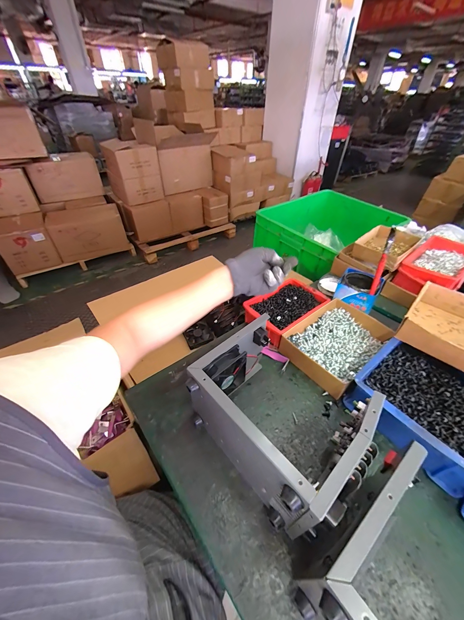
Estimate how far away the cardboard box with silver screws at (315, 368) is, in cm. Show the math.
Edges: (369, 315), (312, 381)
Actual span ≈ 19.9 cm
Span in pixels = sqrt((369 - 312)^2 + (381 - 315)^2) = 87 px
Focal length ≈ 240 px
Distance = focal length * actual span / span in pixels = 240 * 19.9 / 87 = 54.9 cm
